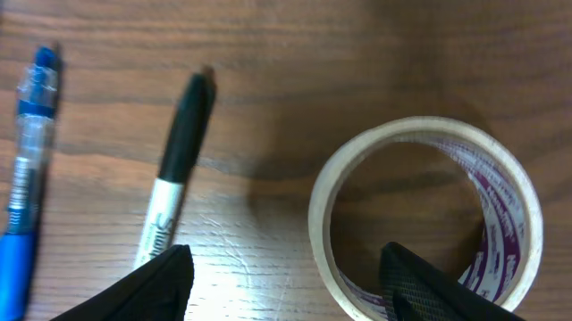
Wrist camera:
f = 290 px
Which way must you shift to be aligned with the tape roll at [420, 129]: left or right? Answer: I'm going with right.
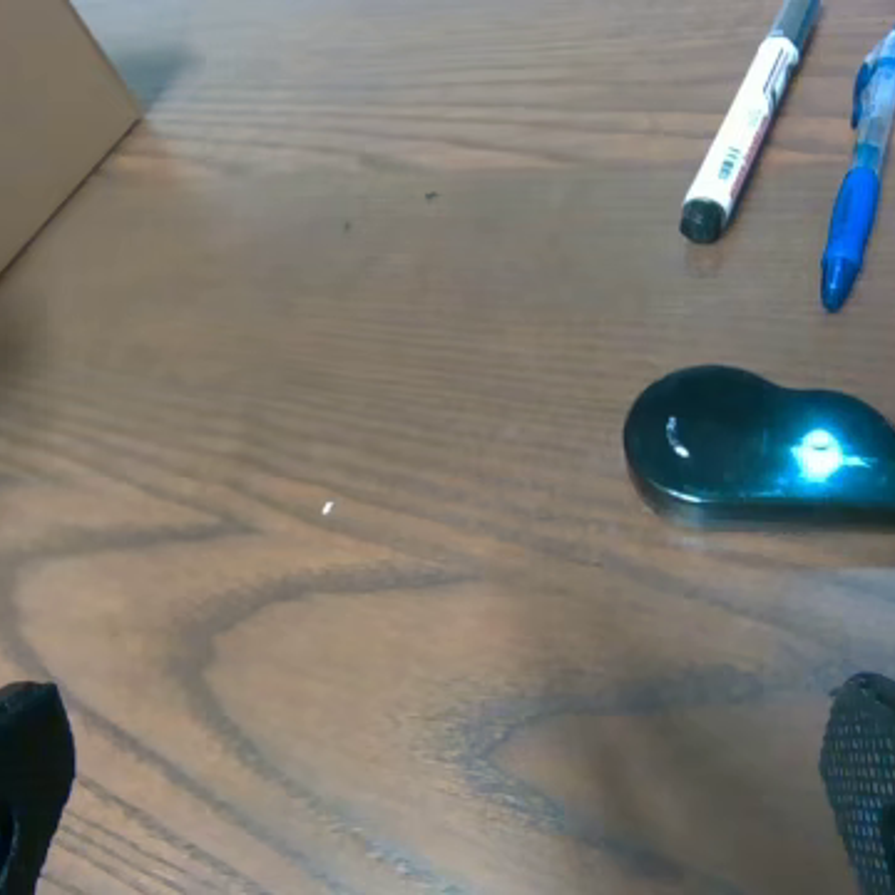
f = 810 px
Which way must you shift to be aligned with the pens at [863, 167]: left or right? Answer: I'm going with right.
